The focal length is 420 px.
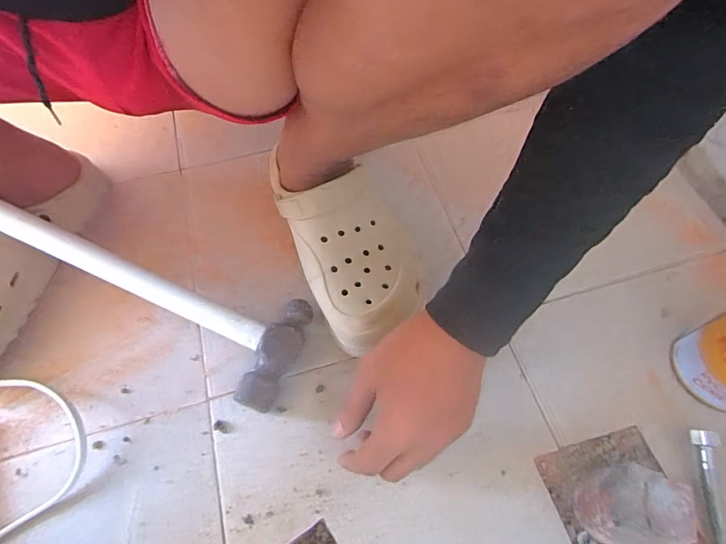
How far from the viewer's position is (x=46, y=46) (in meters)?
0.292

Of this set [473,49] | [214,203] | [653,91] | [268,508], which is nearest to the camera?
[473,49]

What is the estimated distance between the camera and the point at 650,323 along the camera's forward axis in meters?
0.404

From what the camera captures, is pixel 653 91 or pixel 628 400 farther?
pixel 628 400

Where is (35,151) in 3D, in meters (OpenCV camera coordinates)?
(-0.345, -0.127, 0.440)

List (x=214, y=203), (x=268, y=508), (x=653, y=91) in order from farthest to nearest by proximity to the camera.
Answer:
(x=214, y=203)
(x=268, y=508)
(x=653, y=91)

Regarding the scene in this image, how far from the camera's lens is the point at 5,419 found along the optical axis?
374 millimetres

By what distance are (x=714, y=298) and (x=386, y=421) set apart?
0.352 m

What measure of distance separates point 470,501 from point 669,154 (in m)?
0.286

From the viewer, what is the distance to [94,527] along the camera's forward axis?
332 mm

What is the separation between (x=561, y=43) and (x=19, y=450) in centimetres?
49.0

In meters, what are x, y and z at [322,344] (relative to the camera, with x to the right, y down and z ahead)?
(-0.039, 0.070, 0.398)

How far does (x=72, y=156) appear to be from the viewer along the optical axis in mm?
473

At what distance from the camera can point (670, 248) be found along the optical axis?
0.438 meters

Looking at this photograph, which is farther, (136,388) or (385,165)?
(385,165)

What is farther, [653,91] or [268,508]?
[268,508]

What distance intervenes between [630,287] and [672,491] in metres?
0.208

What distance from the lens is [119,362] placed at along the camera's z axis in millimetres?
405

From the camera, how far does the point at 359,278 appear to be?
0.386 metres

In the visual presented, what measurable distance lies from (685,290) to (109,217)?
619 millimetres

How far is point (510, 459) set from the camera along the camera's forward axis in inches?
13.82

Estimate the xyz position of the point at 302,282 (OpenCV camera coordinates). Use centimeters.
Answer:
(-6.2, 1.1, 42.9)

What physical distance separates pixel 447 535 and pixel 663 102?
1.098 feet
